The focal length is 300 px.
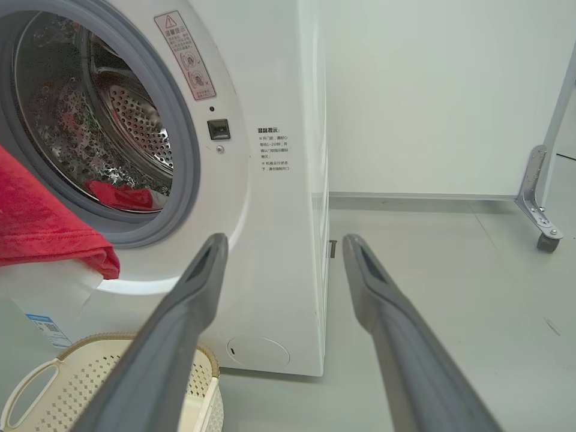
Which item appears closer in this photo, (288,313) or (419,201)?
(288,313)

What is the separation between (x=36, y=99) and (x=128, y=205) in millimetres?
233

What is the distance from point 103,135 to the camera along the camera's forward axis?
0.637m

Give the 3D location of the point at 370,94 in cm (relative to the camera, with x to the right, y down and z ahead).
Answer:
(20.5, -30.7, 75.2)

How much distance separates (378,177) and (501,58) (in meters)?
0.388

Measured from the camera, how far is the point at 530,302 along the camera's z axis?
64.0 cm

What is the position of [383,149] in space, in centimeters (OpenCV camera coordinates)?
(26.3, -18.5, 83.4)

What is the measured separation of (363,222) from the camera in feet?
3.027

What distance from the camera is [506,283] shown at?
688mm

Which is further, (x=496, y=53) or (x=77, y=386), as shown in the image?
(x=496, y=53)

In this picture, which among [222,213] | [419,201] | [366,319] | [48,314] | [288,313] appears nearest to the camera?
[366,319]

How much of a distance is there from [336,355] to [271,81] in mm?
502

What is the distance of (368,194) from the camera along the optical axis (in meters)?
0.929

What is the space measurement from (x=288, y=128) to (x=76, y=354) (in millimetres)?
488

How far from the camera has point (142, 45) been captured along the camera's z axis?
256 millimetres

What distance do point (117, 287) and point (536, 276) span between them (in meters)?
0.872

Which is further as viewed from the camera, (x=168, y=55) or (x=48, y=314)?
(x=48, y=314)

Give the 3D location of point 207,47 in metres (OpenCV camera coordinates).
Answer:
(-0.070, -0.147, 0.251)

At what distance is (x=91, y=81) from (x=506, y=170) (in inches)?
40.94

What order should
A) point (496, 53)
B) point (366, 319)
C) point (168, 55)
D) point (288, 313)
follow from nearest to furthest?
point (366, 319) → point (168, 55) → point (288, 313) → point (496, 53)

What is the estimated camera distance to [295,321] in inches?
16.57

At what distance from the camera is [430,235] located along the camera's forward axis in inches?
33.51

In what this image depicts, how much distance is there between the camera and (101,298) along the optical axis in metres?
0.450
